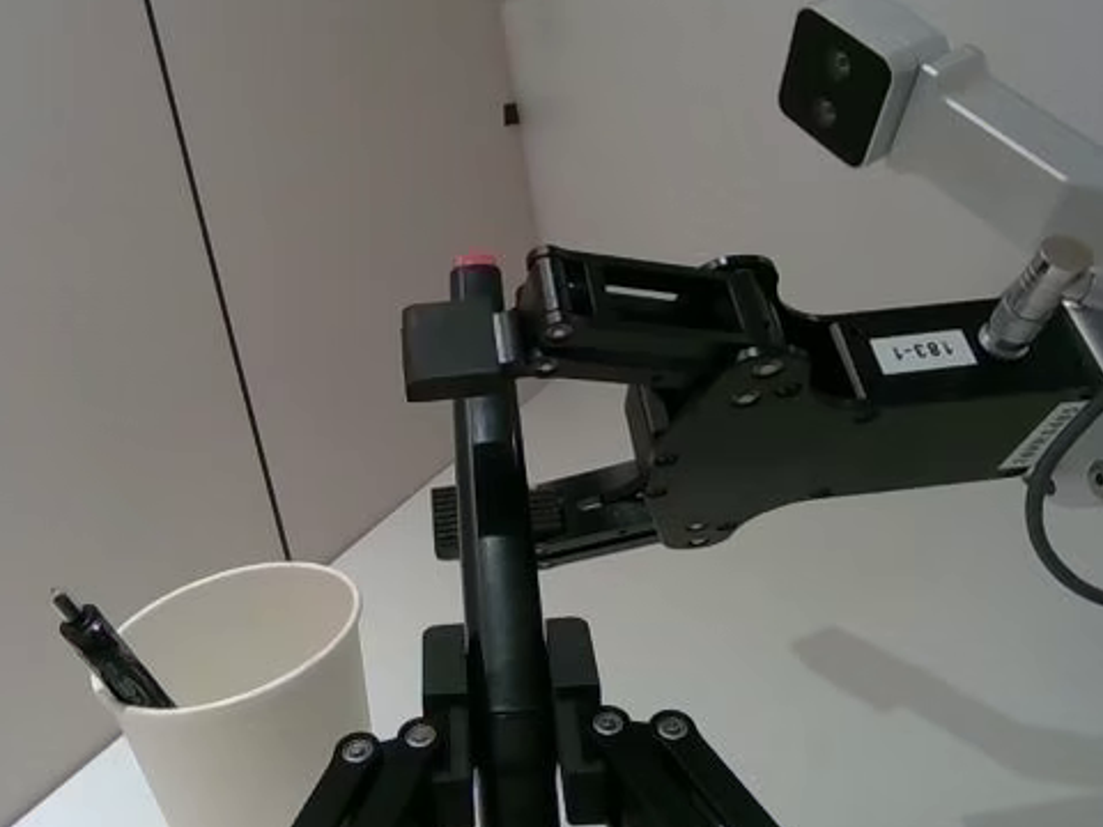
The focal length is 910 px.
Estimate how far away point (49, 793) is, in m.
0.418
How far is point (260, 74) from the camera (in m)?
0.544
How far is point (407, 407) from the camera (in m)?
0.679
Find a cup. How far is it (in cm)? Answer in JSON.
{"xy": [251, 646], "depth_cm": 34.3}
